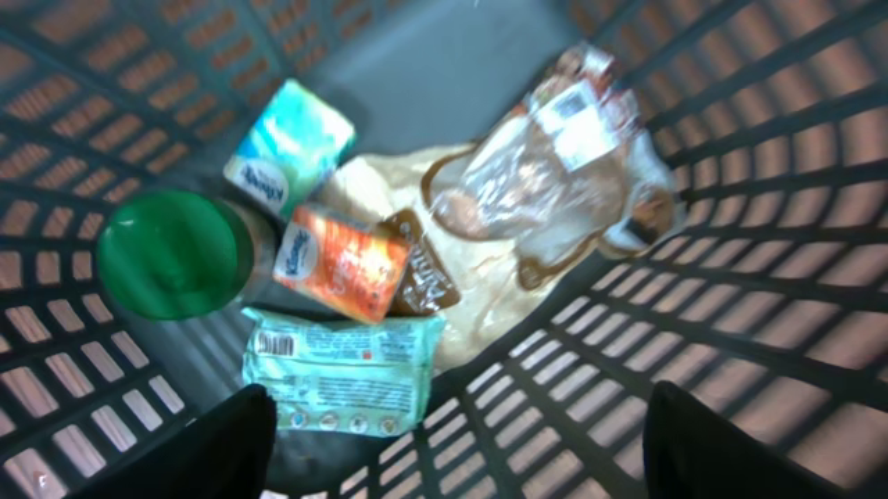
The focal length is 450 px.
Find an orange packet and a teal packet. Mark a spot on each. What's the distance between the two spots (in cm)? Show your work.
Orange packet: pixel (340, 261), depth: about 27.4 cm
Teal packet: pixel (343, 366), depth: about 28.5 cm
Offset across the image: about 6.7 cm
Depth offset = 28.5 - 27.4 = 1.1 cm
Total distance = sqrt(offset across the image^2 + depth offset^2) = sqrt(6.7^2 + 1.1^2) = 6.8 cm
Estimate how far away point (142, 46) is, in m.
0.199
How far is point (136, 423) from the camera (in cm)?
24.1
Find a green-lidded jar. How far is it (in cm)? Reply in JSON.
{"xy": [174, 252], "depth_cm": 21.9}
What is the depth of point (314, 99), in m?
0.280
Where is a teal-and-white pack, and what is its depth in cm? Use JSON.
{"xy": [289, 144], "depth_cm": 27.9}
